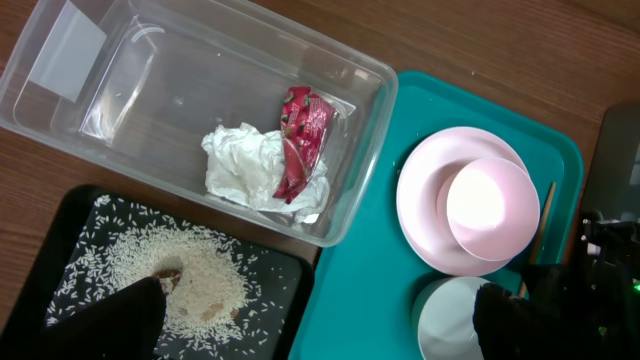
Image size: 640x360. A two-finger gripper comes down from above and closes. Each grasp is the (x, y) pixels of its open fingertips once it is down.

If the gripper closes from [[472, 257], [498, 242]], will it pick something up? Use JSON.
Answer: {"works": false, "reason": "too_narrow"}

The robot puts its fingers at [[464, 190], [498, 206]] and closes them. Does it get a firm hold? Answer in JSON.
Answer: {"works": false, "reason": "misses"}

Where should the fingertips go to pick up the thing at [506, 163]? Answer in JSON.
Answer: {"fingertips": [[489, 197], [516, 160]]}

